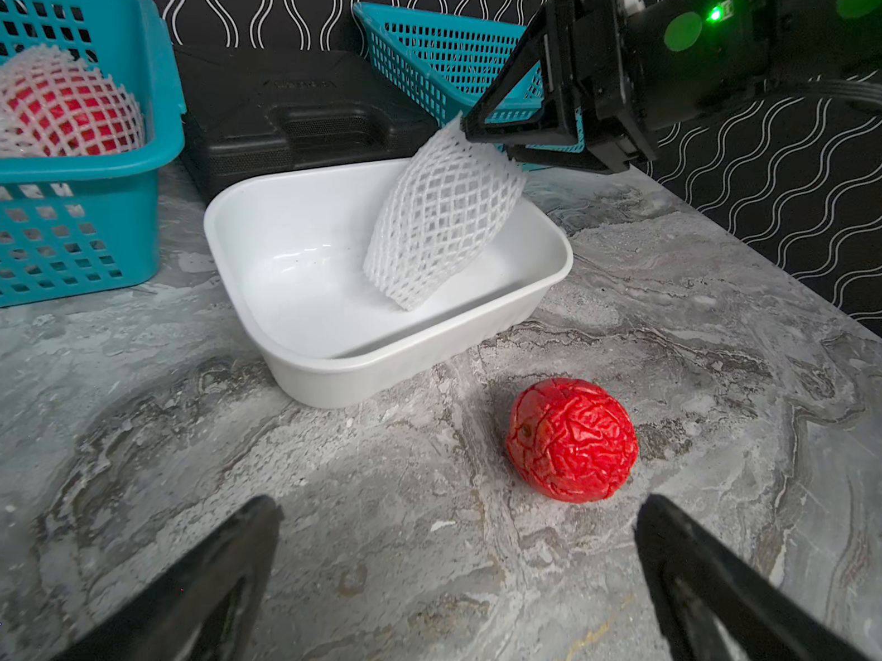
Q1. gripper aperture needed for the bare red apple at 570,440? In millimetres, please. A rough figure will do. Don't use digits.
A1. seventy-one millimetres

Q2. What's the depth to the bare red apple at 570,440? In millimetres, please. A rough figure will do. Don't use digits.
A2. one hundred ninety-five millimetres

